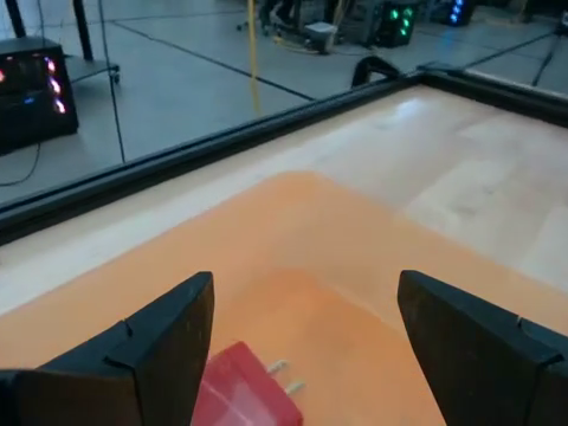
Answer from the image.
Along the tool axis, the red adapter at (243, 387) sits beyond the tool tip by 1.0 inches.
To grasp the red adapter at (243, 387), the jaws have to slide left.
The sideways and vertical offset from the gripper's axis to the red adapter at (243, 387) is 0.8 inches to the left and 2.5 inches down.
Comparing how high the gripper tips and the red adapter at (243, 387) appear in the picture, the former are higher.
